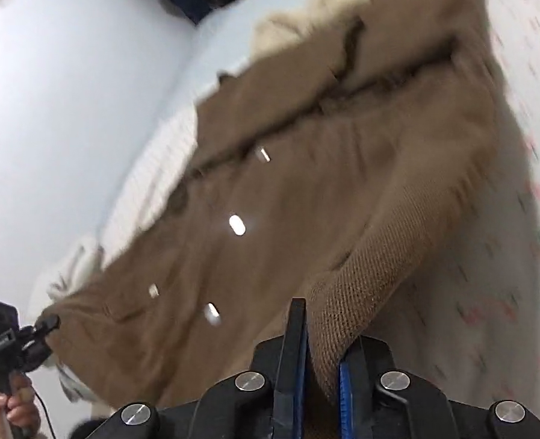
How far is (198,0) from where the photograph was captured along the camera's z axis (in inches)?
81.29

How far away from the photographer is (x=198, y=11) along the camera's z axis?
2119mm

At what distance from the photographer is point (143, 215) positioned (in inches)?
33.22

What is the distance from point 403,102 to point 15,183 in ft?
5.21

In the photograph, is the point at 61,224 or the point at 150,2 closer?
the point at 61,224

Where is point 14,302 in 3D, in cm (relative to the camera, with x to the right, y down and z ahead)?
(-103.1, 32.7, 120.1)

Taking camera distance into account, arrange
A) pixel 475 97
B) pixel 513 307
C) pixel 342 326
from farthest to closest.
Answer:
pixel 475 97 > pixel 513 307 > pixel 342 326

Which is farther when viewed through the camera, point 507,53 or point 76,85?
point 76,85

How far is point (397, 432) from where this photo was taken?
0.07 meters

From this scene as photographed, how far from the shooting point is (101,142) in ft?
5.43

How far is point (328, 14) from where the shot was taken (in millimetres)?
503

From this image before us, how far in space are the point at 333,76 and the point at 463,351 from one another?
1.054 ft

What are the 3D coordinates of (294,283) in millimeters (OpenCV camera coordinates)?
(20, 53, 303)

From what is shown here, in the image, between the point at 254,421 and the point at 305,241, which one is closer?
the point at 254,421

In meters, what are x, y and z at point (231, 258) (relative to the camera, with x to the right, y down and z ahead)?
(-0.041, 0.040, 0.390)

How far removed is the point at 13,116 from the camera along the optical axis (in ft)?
4.47

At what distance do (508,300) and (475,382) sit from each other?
0.05 m

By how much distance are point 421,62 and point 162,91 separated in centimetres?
192.8

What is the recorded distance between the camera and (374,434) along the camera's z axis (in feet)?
0.21

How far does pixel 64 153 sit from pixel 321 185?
5.133 ft

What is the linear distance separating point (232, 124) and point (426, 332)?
1.409 feet

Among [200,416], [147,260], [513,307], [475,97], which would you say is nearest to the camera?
[200,416]

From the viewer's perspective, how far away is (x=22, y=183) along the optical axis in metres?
1.35
